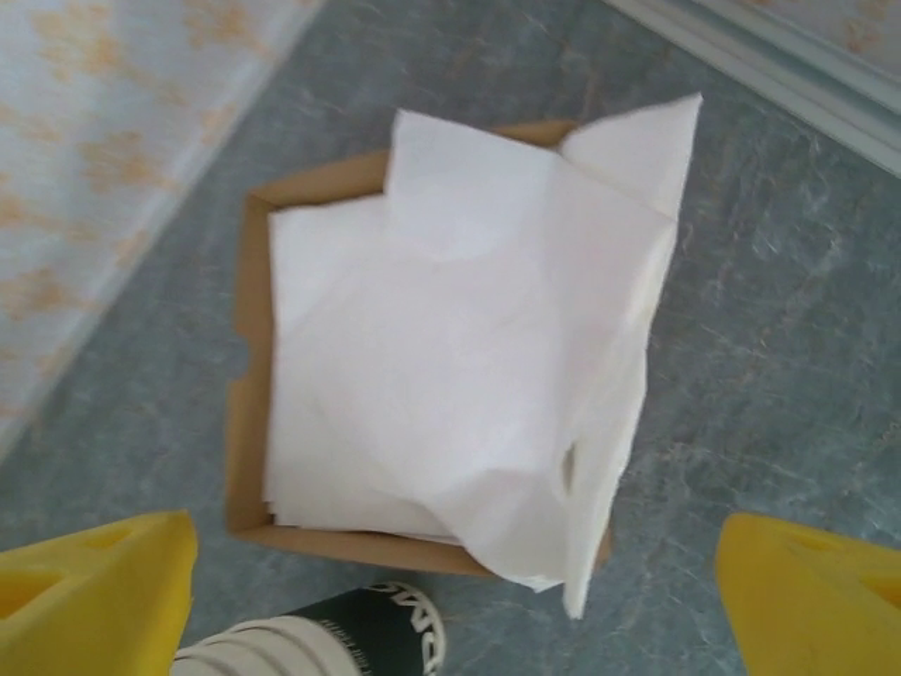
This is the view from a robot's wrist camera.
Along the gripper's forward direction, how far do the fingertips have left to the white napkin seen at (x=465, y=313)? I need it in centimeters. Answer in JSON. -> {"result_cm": 21.1}
